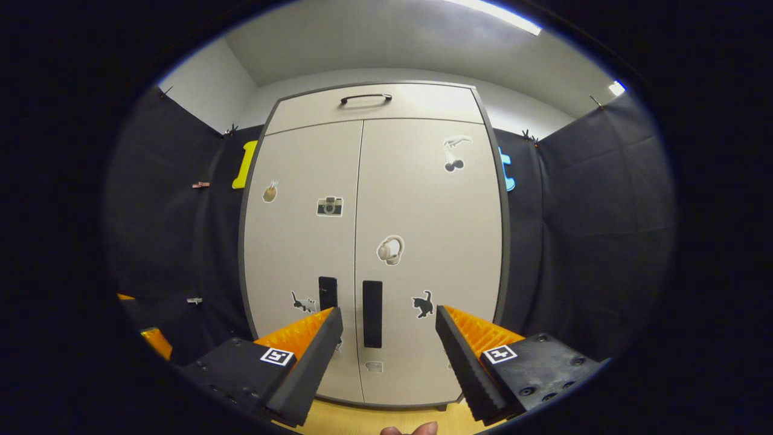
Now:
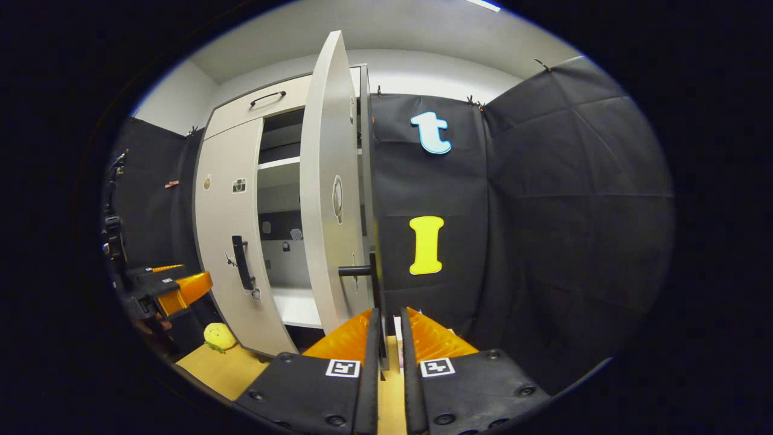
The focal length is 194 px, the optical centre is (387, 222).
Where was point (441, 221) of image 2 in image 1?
hidden
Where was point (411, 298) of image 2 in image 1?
hidden
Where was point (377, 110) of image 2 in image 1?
hidden
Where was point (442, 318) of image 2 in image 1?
hidden
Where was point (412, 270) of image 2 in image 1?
hidden
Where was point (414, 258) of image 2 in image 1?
hidden
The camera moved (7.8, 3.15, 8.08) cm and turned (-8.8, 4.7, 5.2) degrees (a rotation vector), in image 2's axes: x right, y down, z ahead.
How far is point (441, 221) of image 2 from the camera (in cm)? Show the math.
In image 1: hidden, so can't triangulate
Depth by eye ≈ 31.9 cm
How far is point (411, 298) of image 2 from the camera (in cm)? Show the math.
In image 1: hidden, so can't triangulate
Depth by eye ≈ 31.9 cm
